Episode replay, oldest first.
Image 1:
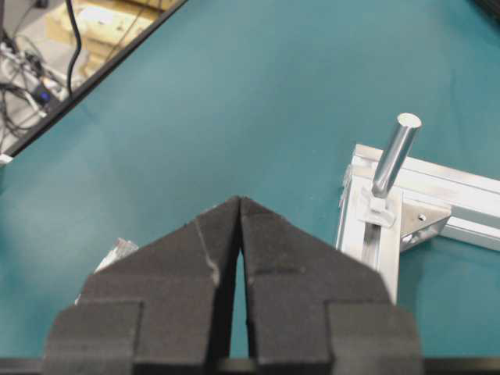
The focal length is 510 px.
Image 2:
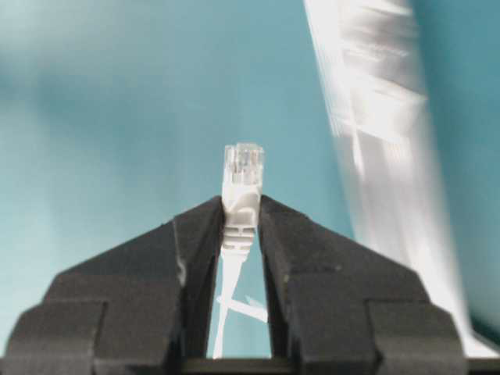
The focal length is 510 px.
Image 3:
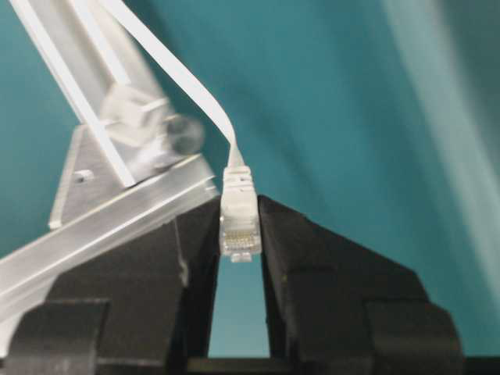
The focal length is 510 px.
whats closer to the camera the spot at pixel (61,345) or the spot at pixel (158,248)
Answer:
the spot at pixel (61,345)
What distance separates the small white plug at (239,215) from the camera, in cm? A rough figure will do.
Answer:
14 centimetres
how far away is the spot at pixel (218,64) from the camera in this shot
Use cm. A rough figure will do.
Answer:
21 centimetres
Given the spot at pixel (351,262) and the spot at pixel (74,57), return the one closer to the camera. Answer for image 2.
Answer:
the spot at pixel (351,262)
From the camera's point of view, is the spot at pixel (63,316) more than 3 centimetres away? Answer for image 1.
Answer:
yes
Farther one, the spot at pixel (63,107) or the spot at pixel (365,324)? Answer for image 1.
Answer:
the spot at pixel (63,107)
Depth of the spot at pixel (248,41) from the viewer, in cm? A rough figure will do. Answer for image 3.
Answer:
21 centimetres
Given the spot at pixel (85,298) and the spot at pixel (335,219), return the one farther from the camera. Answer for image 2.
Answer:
the spot at pixel (335,219)
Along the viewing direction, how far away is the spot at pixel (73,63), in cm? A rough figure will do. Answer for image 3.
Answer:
14 centimetres
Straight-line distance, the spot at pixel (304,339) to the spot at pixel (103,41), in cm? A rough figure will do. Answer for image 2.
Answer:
21 centimetres
